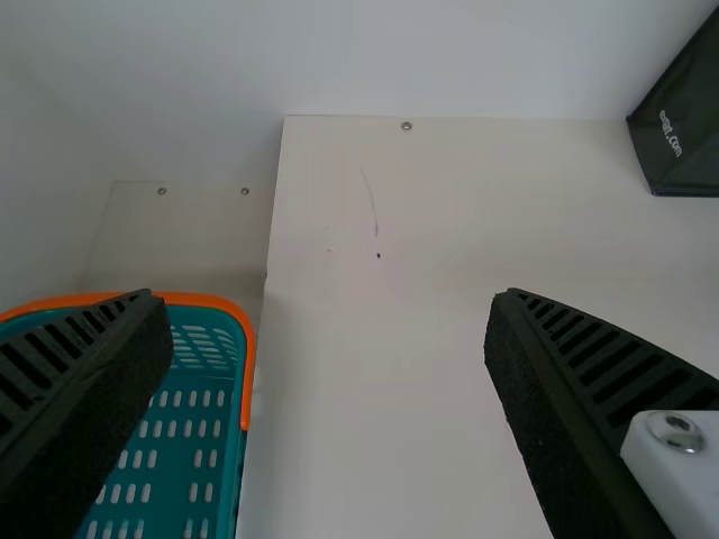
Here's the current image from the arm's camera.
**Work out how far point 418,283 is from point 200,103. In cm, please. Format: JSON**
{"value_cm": 38.9}

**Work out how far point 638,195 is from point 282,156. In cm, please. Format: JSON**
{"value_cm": 46.2}

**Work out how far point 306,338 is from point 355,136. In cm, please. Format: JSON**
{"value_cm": 29.0}

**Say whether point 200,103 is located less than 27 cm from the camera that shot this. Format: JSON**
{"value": false}

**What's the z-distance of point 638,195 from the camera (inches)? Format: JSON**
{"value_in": 21.8}

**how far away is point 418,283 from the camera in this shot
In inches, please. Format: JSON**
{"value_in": 19.6}

